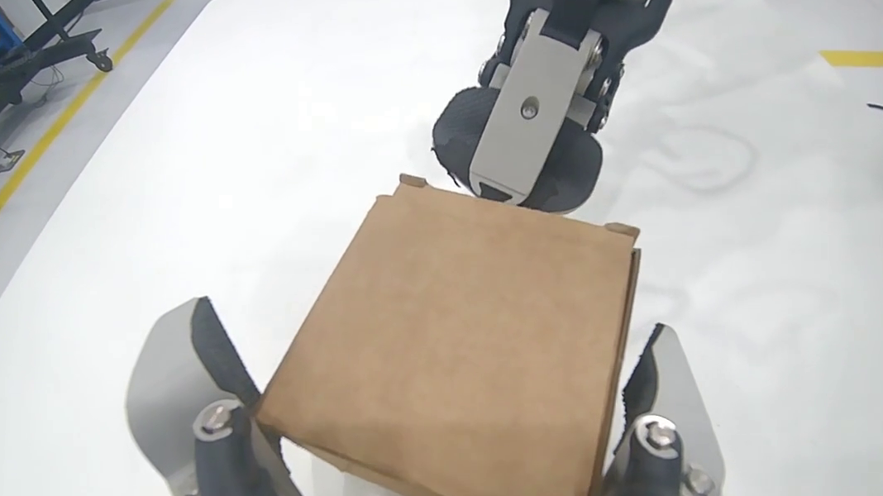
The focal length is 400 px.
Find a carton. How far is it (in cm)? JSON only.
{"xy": [470, 362], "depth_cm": 9.6}
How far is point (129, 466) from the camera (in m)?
0.170
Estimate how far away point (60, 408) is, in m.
0.188
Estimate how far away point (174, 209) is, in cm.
26.0
